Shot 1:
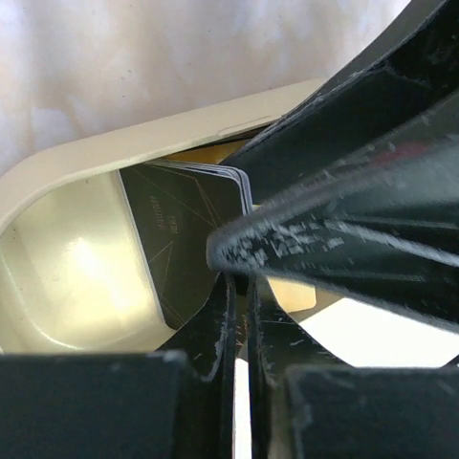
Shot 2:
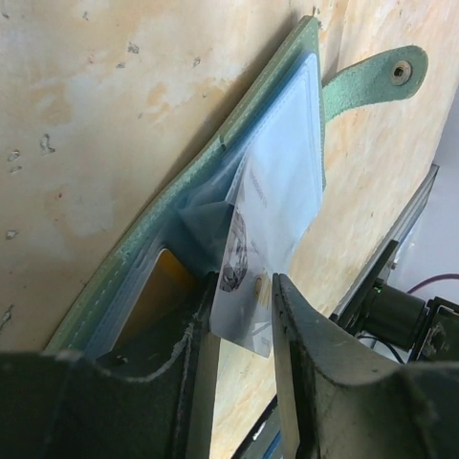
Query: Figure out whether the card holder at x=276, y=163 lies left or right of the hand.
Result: right
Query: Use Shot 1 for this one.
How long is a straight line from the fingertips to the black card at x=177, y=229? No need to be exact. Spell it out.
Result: thirty-two millimetres
